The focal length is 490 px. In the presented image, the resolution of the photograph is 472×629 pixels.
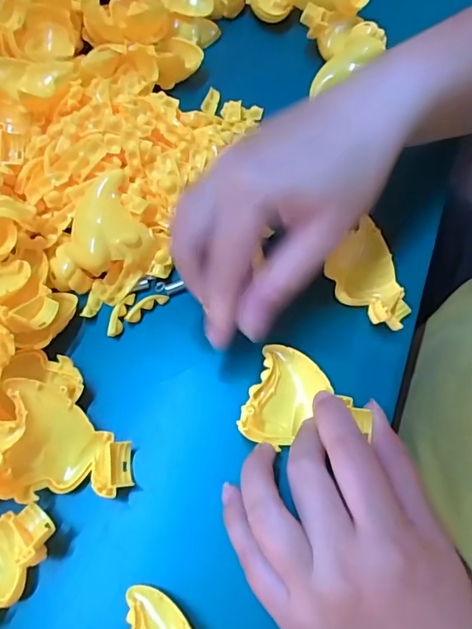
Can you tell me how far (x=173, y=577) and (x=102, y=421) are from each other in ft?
0.30

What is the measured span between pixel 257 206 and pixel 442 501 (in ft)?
0.68

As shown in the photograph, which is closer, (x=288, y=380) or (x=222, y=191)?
(x=222, y=191)

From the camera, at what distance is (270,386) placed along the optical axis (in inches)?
10.78

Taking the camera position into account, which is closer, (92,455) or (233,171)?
(233,171)

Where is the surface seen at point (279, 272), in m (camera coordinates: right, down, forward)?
(0.021, -0.021, 0.239)

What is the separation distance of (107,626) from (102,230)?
206 millimetres

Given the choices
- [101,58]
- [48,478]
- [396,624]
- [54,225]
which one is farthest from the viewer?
[101,58]

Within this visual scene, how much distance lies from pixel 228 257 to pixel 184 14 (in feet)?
0.85

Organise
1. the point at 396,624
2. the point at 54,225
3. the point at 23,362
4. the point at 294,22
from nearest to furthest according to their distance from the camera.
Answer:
1. the point at 396,624
2. the point at 23,362
3. the point at 54,225
4. the point at 294,22

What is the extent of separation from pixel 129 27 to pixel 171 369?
25.9cm

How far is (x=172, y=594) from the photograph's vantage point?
0.803 feet

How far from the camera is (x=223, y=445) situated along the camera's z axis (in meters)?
0.29

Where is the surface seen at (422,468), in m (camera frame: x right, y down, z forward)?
(0.117, 0.097, 0.309)

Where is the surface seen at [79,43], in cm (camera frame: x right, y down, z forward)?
(-12.0, -20.8, 37.2)

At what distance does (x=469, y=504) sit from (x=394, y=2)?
1.577 feet

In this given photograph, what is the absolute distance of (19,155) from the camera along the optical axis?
32.0 centimetres

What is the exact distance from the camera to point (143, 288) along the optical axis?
1.013 feet

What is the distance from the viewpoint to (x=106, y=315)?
30.2 cm

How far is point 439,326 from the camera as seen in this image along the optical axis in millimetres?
429

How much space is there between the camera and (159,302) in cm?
30.5

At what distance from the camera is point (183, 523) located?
267mm

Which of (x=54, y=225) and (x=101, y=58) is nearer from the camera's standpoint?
(x=54, y=225)
